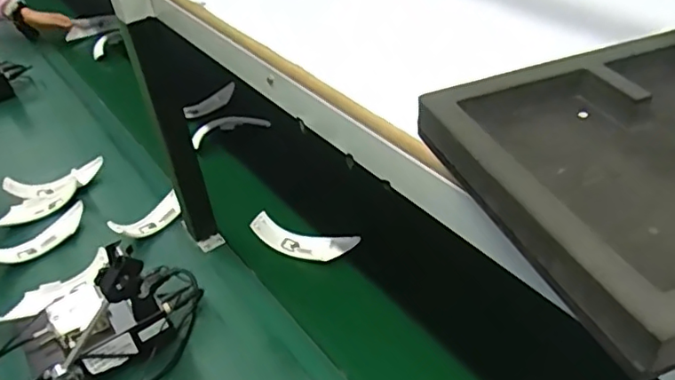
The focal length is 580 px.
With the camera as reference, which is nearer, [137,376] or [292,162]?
[137,376]

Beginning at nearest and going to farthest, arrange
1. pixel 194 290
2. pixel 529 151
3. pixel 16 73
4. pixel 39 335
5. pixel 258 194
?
pixel 529 151 → pixel 39 335 → pixel 194 290 → pixel 258 194 → pixel 16 73

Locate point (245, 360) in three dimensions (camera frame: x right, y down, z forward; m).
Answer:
(-0.130, 0.242, 0.820)

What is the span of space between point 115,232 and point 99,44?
944 millimetres

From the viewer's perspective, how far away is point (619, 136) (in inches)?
14.84

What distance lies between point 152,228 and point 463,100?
0.781 metres

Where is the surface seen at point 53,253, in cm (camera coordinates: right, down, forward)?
(-50.2, 11.2, 102.5)

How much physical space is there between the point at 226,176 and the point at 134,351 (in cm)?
42.9

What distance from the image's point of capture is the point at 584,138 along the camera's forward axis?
14.90 inches

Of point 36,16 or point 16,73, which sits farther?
point 36,16

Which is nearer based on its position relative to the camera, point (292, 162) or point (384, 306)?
point (384, 306)

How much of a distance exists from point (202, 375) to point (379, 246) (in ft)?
1.089

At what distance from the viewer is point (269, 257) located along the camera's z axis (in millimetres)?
993

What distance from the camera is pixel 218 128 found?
1.269m

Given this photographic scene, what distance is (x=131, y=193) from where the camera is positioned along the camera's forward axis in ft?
4.072

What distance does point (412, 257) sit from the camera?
907mm

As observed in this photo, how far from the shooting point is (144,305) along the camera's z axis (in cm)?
79.1

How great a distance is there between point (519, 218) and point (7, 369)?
734 mm

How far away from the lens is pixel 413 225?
911 millimetres

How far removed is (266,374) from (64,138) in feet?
3.021

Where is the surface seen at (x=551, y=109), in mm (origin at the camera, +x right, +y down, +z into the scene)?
(150, -56, 405)

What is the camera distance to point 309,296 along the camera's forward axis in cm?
95.6

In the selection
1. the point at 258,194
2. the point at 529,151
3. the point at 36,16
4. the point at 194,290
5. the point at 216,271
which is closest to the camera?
the point at 529,151
